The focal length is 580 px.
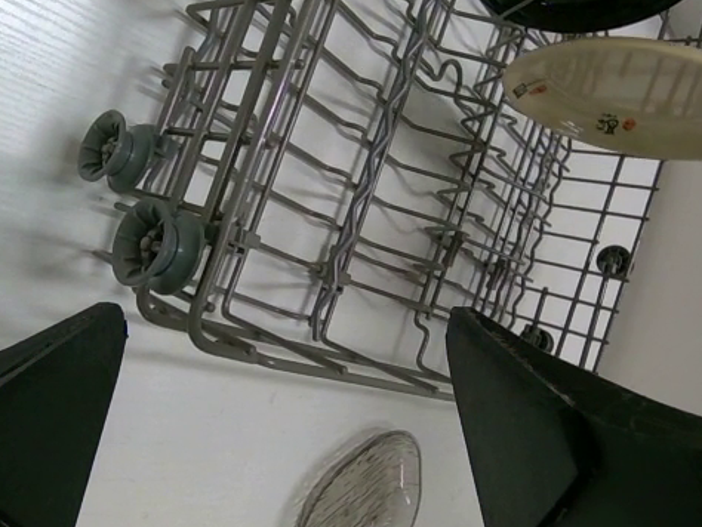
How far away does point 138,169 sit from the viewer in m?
0.218

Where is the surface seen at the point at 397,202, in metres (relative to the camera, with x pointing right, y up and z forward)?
(0.032, 0.044, 0.415)

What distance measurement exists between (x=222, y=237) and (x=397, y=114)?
22.7 centimetres

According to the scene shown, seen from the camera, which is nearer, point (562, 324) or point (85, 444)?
point (85, 444)

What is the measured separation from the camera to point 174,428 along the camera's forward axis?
31.4cm

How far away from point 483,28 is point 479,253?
184 millimetres

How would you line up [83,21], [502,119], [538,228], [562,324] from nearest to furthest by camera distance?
[83,21]
[502,119]
[538,228]
[562,324]

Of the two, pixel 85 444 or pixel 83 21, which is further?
pixel 83 21

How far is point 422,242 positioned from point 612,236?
440mm

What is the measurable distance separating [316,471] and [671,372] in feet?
2.124

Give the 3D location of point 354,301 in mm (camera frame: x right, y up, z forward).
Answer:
(2, -26, 404)

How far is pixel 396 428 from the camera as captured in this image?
1.595 feet

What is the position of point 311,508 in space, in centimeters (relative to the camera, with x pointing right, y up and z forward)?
(-2.8, -17.3, 41.1)

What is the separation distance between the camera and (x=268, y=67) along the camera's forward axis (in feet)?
0.676

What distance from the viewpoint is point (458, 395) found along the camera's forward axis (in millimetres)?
141

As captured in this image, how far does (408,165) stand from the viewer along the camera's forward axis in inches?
16.29

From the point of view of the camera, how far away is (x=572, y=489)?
8.2cm

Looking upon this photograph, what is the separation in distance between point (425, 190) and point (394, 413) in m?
0.183

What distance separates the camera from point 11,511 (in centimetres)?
9.2

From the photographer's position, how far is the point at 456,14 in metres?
0.409

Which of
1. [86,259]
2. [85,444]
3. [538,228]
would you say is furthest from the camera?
[538,228]
